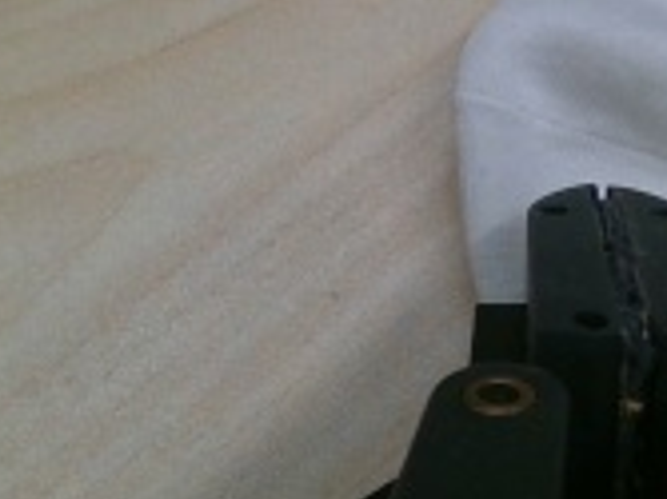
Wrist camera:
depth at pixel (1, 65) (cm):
13
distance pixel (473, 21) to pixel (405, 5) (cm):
1
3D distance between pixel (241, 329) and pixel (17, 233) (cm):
3
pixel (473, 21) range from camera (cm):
13
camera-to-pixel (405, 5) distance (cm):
13
